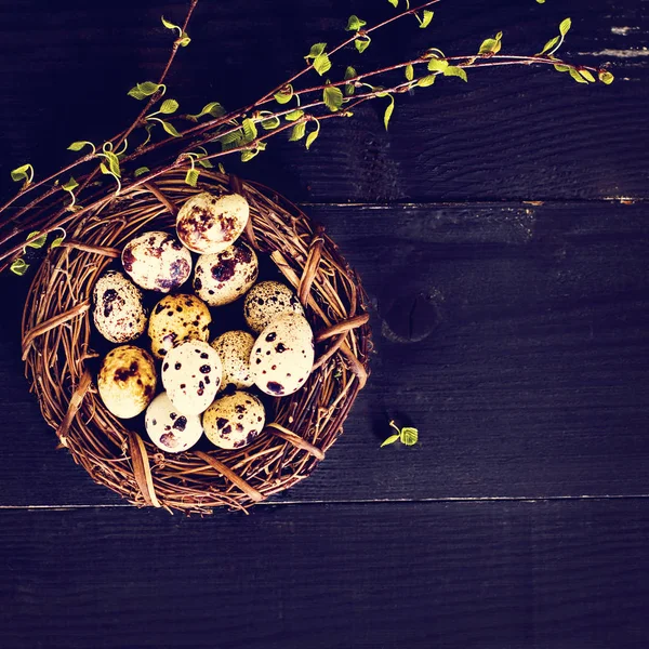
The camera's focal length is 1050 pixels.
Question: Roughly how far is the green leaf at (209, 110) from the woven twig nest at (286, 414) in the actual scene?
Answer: about 131 millimetres

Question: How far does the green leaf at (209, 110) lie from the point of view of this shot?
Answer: about 429 millimetres

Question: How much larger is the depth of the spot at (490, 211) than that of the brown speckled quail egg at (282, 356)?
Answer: about 68 millimetres

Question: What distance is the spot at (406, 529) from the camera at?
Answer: about 504 millimetres

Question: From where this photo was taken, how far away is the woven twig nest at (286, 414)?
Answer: about 451 millimetres

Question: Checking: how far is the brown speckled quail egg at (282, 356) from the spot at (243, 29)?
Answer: about 158 millimetres

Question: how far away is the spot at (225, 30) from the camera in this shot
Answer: about 480 millimetres

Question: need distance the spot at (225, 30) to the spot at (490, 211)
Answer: about 148 millimetres

